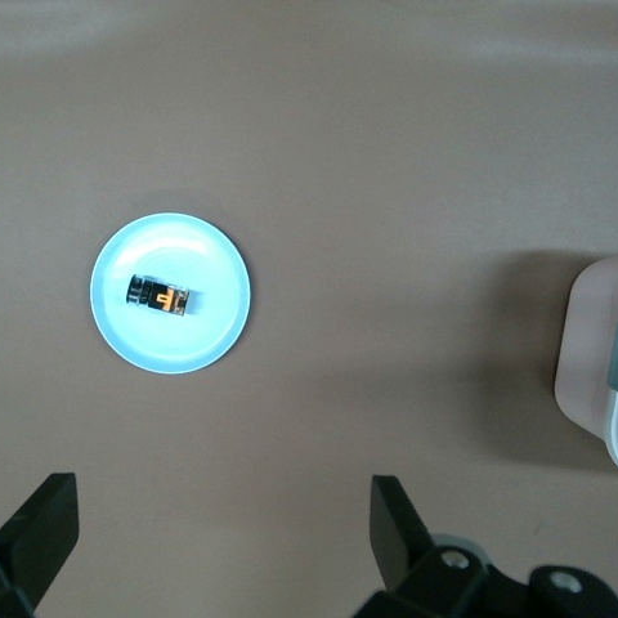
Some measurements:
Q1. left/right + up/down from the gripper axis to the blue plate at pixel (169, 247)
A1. left: 3.6 in and up: 4.0 in

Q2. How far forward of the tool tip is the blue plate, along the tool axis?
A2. 16.8 in

